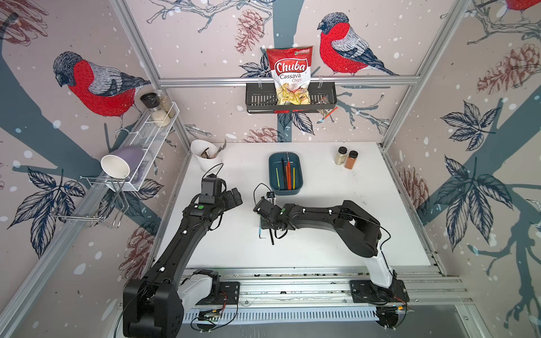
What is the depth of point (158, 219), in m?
0.978
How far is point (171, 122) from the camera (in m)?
0.893
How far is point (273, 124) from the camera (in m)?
1.187
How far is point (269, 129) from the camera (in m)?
1.210
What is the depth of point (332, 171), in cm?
112.3
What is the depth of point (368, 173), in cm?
109.5
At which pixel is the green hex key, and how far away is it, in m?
(277, 174), 1.095 m
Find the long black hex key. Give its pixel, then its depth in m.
(282, 159), 1.130 m
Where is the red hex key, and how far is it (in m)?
(289, 165), 1.114 m
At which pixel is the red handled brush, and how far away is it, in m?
(319, 121), 1.185 m
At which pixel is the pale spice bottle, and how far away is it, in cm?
(340, 157), 108.8 cm
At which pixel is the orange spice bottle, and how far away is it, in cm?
(350, 164), 110.0 cm
